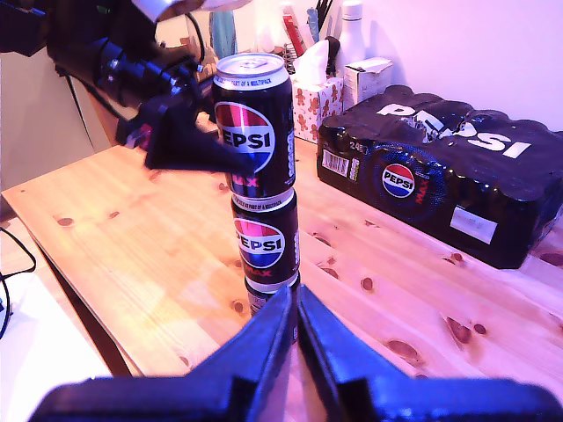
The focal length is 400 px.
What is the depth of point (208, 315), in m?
0.544
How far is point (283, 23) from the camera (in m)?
0.879
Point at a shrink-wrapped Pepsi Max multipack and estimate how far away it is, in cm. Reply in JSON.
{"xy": [471, 176], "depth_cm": 56.2}
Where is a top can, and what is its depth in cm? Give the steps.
Pixel: (247, 70)
Opposite edges: (217, 71), (286, 71)
Span in pixels = 286 - 217 = 69 px
Physical span ≈ 5.1 cm
Depth = focal length × physical span / span in pixels = 400 × 5.1 / 69 = 29.6 cm
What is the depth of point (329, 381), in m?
0.079
